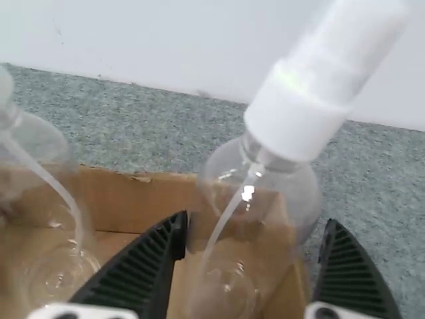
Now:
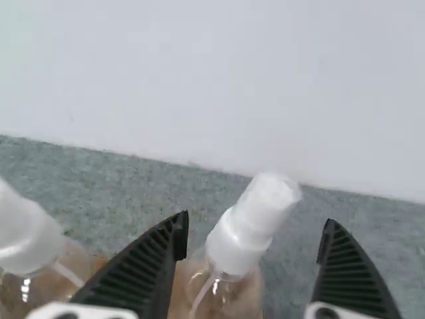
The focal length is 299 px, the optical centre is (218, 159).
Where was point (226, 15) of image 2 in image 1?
out of view
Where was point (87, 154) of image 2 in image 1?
[81, 81]
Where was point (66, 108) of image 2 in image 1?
[53, 23]
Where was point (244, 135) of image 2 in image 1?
[261, 53]
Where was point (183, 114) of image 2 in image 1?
[189, 26]
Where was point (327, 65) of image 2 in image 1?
out of view
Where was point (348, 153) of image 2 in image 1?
[385, 73]
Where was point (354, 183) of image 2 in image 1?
[388, 113]
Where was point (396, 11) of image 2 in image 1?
out of view
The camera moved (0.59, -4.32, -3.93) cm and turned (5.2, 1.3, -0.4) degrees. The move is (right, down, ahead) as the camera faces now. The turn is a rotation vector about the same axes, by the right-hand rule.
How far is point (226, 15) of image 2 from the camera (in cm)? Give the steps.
Match in image 1: out of view, so can't triangulate
Estimated depth ≈ 24.2 cm
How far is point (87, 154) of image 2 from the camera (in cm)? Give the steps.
Match in image 1: (81, 81)
Lens distortion: small
Without the rotation = (81, 81) rotated by (-5.2, -1.3, 0.4) degrees = (76, 108)
Disparity in y = 108 - 154 = -46 px
Pixels from centre = 108 - 159 = -51 px
Depth = (focal length * move down - pixels from centre * move ahead) / disparity = (299 * (-4.32) - (-51) * (-3.93)) / (-46) = (-1291.68 - 200.43) / (-46) = -1492.11 / (-46) = 32.4 cm
